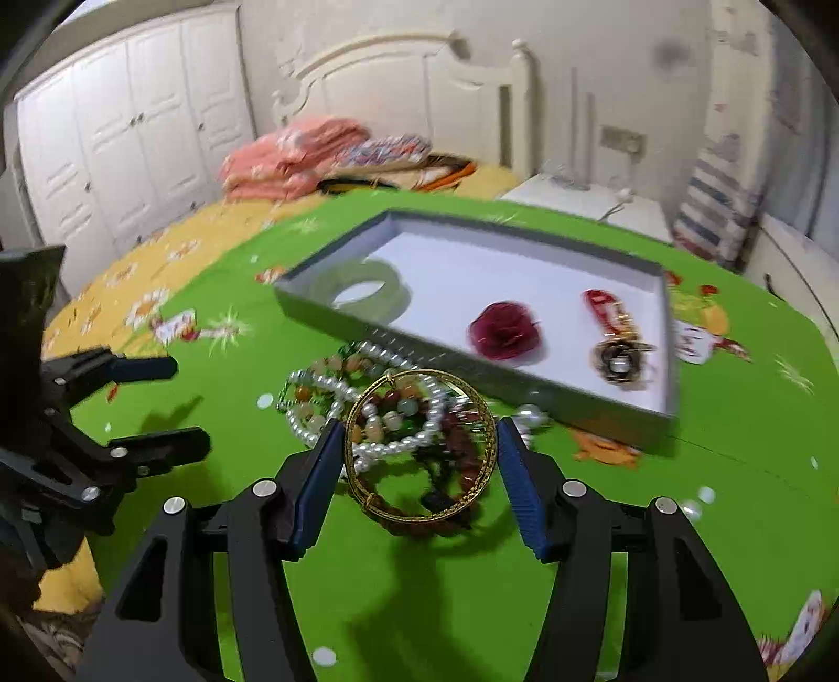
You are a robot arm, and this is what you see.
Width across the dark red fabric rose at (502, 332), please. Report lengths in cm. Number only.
4.1
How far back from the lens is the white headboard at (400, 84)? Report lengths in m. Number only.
1.086
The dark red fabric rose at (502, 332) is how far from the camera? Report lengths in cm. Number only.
19.4
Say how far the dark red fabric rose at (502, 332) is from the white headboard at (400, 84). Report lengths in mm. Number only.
1469
